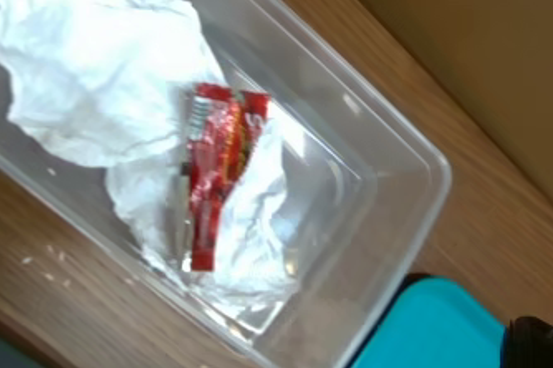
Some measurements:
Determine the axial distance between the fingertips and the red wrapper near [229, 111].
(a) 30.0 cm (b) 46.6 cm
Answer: (a) 30.0 cm
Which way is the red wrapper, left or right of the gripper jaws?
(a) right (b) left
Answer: (b) left
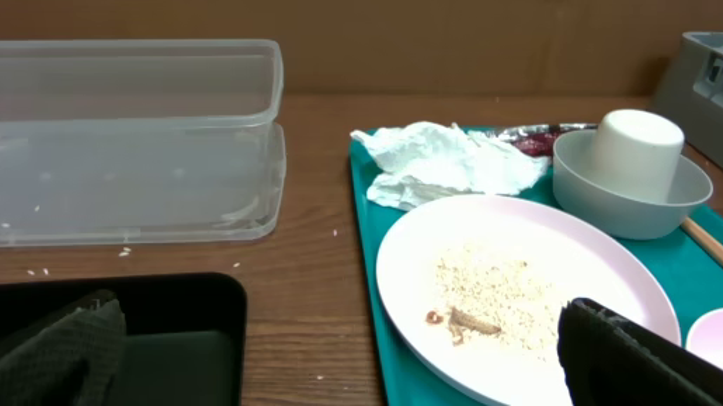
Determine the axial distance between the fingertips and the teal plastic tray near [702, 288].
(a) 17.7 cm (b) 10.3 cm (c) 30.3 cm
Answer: (a) 17.7 cm
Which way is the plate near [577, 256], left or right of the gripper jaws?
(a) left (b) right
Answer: (b) right
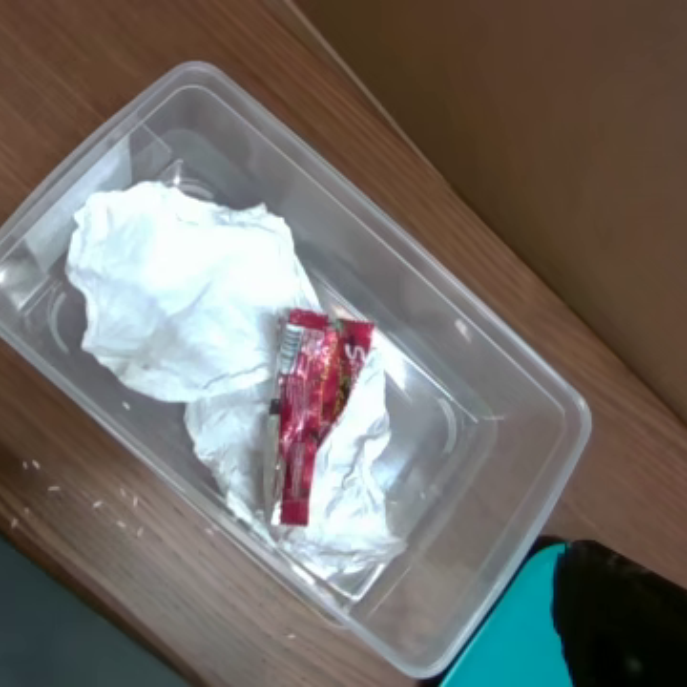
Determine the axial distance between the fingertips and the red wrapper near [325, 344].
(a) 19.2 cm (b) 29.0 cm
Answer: (b) 29.0 cm
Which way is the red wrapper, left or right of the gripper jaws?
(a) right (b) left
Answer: (a) right
